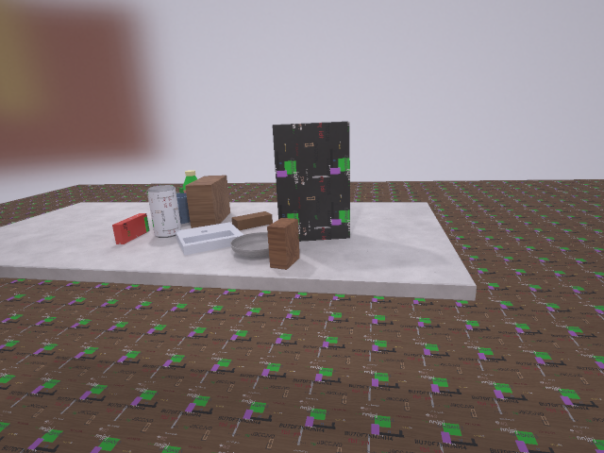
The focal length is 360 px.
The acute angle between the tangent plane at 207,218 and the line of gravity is 0°.
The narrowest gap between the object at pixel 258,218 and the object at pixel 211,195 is 1.7 inches.
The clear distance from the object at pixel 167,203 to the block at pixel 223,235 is 0.9 inches.
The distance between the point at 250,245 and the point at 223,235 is 3.7 inches.
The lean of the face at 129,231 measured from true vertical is 0°.
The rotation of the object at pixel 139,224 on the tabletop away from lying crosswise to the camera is 79°.
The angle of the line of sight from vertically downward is 73°.
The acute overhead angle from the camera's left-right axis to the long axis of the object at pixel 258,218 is 31°.
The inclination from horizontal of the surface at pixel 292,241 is 90°.
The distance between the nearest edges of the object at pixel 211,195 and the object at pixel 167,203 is 1.1 inches.
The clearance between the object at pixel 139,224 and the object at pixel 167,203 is 1.4 inches.
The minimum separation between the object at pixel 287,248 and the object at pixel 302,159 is 3.4 inches.
